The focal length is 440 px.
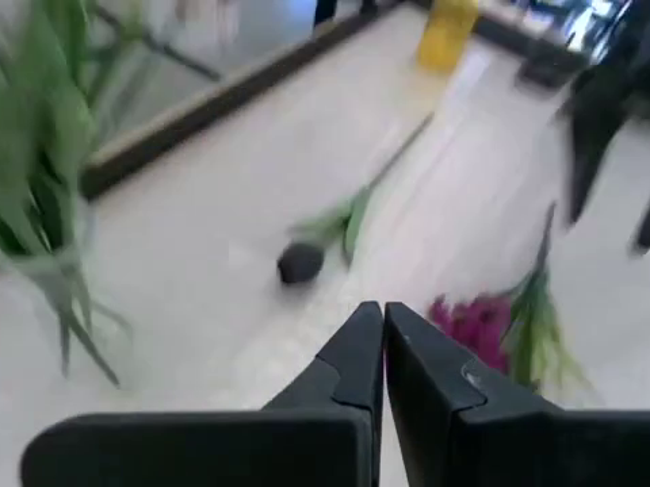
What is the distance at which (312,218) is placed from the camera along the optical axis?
0.424m

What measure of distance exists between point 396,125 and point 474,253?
20.0 cm

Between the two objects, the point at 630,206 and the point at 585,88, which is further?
the point at 630,206

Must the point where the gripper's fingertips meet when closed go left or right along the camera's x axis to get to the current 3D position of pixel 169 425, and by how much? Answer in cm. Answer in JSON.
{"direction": "left", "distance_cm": 2.7}

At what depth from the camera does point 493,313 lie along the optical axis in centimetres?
32.8

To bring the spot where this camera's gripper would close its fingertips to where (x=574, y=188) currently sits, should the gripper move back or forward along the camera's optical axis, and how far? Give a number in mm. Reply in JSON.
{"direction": "forward", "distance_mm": 163}

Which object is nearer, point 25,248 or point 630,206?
point 25,248

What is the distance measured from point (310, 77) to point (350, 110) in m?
0.075

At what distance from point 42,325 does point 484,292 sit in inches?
14.31

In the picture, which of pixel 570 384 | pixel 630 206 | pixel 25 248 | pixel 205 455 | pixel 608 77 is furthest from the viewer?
pixel 630 206

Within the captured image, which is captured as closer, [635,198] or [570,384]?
[570,384]

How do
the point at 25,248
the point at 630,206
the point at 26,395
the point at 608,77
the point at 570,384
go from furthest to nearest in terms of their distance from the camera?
the point at 630,206 → the point at 570,384 → the point at 26,395 → the point at 608,77 → the point at 25,248

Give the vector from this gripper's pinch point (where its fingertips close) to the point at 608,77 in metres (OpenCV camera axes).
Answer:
(0.152, -0.117, 0.140)

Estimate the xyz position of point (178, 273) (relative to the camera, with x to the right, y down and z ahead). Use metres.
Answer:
(-0.120, 0.025, 0.364)

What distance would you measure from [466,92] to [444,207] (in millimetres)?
241

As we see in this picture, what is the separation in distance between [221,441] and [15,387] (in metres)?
0.331

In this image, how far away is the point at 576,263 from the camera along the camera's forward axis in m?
0.451

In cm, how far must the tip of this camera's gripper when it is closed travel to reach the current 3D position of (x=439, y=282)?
31.2

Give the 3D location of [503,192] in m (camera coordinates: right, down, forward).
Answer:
(0.207, -0.059, 0.500)

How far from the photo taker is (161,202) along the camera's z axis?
406 millimetres

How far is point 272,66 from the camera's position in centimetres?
54.7

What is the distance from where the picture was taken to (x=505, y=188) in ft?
1.655

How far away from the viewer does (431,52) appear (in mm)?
618

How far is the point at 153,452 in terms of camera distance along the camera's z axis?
36mm

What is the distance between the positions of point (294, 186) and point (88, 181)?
7.30 inches

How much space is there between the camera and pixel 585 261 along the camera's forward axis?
0.455m

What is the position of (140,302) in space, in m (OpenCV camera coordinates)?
(-0.143, 0.046, 0.343)
